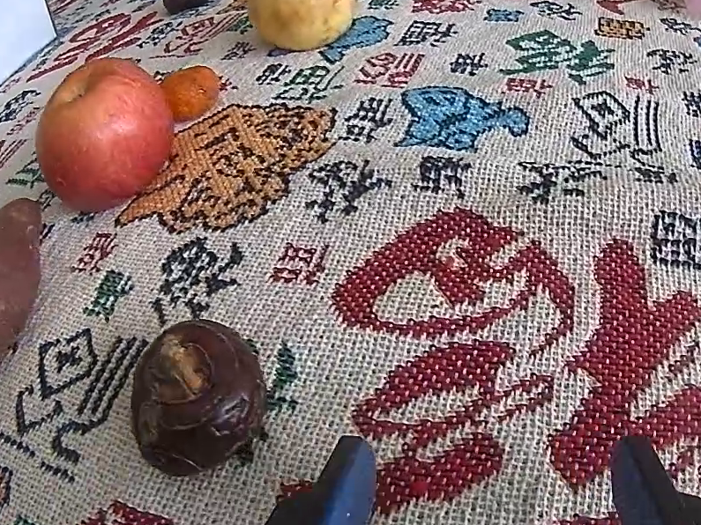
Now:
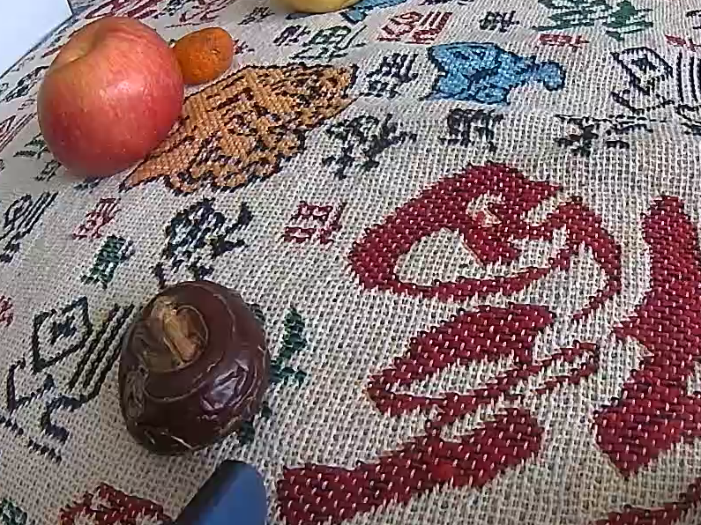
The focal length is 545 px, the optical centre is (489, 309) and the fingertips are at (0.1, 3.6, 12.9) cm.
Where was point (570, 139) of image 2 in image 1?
[531, 187]
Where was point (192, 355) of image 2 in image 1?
[201, 388]
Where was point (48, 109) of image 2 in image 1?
[47, 147]
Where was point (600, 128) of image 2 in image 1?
[559, 175]
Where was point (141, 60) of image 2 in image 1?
[135, 103]
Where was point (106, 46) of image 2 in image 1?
[102, 89]
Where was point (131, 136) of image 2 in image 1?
[126, 175]
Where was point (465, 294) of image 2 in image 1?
[436, 332]
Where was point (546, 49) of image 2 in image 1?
[512, 95]
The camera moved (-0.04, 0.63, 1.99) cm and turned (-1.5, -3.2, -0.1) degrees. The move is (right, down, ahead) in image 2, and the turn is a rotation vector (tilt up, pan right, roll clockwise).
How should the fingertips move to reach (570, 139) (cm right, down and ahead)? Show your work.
In image 1: (531, 187)
Lens distortion: too large to triangulate
Estimated depth ≈ 16.9 cm
Right of the camera ≈ 2.6 cm
Down from the camera ≈ -5.5 cm
From the fingertips = (right, down, depth) - fingertips = (2.6, -5.5, 16.9) - (0.1, 3.6, 12.9) = (2.5, -9.1, 4.0) cm
Would closing now pinch that exact spot? no
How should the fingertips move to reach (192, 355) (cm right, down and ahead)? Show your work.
In image 1: (201, 388)
Lens distortion: noticeable, but triangulation still works here
Corrected for the turn = (201, 388) rotated by (1.5, 3.2, 0.1) degrees = (240, 371)
Parallax in x = 240 - 192 = 48 px
Pixels from centre = 240 - 489 = -249 px
Depth = (focal length · move right - pixels from centre · move ahead) / parallax = (545 · (-0.04) - (-249) · 1.99) / 48 = (-21.8 - (-495.51)) / 48 = 473.71 / 48 = 9.9 cm
Right of the camera ≈ -6.0 cm
Down from the camera ≈ 0.9 cm
From the fingertips = (right, down, depth) - fingertips = (-6.0, 0.9, 9.9) - (0.1, 3.6, 12.9) = (-6.1, -2.7, -3.0) cm
Would closing now pinch that exact spot? no
